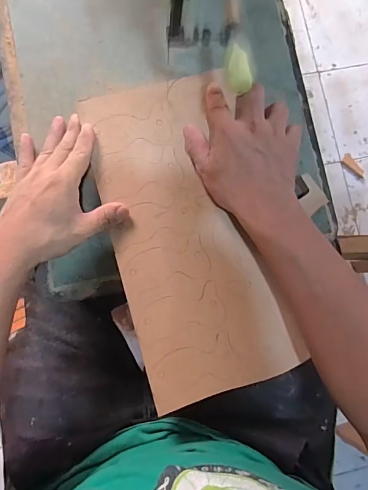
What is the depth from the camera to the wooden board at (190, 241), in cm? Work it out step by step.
Edges: (138, 87), (232, 390)
Physical size parallel to the image plane ≈ 35.8 cm
Apparent size = √((232 - 138)² + (390 - 87)²) = 317 px
Focal length ≈ 380 px
Depth = focal length × physical size / apparent size = 380 × 35.8 / 317 = 42.9 cm
